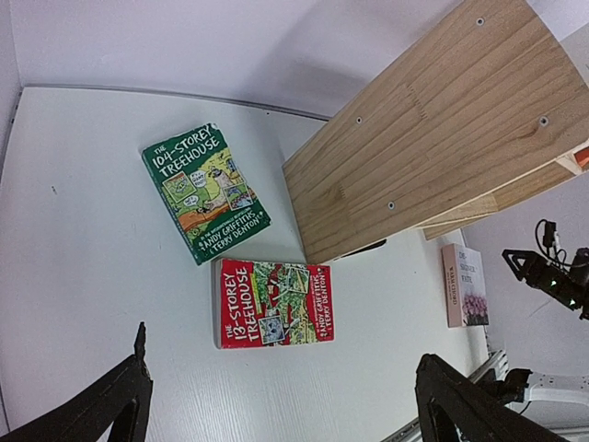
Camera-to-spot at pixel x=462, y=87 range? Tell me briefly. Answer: I'd estimate 28.2 centimeters.
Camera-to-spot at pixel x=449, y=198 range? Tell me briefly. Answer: I'd estimate 31.5 centimeters.
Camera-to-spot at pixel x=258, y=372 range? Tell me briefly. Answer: I'd estimate 43.0 centimeters.
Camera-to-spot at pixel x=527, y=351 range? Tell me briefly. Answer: I'd estimate 70.1 centimeters.
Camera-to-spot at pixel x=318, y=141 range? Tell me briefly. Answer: I'd estimate 49.6 centimeters.
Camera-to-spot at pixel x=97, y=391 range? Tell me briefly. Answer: I'd estimate 6.4 centimeters.
